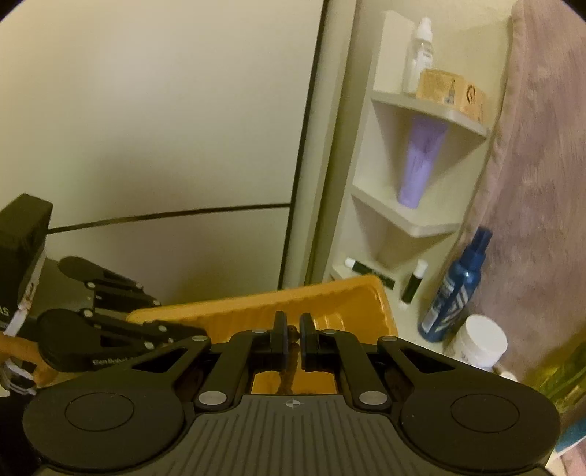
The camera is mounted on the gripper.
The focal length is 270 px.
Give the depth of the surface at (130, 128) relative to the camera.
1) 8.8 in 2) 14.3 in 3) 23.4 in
2) 14.3 in
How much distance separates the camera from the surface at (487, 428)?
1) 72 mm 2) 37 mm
2) 37 mm
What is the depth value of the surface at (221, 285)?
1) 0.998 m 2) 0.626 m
2) 0.626 m
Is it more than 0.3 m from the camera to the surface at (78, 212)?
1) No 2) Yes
2) Yes
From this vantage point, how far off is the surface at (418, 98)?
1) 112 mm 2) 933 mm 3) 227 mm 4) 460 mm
3) 227 mm
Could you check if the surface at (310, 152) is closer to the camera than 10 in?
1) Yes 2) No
2) No
